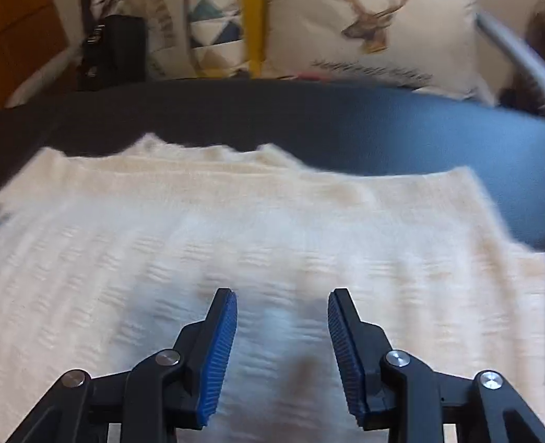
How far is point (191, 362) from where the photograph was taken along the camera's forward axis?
0.077 m

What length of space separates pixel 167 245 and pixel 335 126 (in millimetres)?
153

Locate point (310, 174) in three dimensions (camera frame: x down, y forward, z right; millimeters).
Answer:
(-31, 207, 25)

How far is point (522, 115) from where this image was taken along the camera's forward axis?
22.5 cm

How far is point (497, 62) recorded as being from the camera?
2.510 ft

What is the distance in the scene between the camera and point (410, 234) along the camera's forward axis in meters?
0.165

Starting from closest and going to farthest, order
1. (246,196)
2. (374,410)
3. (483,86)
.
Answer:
(374,410), (246,196), (483,86)

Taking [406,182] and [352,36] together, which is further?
[352,36]

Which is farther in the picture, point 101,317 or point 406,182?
point 406,182

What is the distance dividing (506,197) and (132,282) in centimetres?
24.1

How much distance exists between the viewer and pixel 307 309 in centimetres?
14.0

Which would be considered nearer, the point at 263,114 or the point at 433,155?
the point at 433,155

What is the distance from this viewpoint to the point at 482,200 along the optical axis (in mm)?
176

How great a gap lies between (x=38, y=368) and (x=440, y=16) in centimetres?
80.6

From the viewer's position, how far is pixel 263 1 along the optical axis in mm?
657

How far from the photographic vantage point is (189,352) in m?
0.081

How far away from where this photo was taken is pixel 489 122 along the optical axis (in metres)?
0.222

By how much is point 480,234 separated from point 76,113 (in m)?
0.444

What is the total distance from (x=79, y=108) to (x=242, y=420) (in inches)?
16.10

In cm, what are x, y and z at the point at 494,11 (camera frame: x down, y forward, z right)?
(-72.3, 73.5, 76.5)

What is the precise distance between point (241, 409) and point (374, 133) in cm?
20.2

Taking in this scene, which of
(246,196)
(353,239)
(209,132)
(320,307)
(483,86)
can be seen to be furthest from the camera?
(483,86)

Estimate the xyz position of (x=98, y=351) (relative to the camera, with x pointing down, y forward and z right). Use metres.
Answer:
(0.064, 0.131, -0.085)
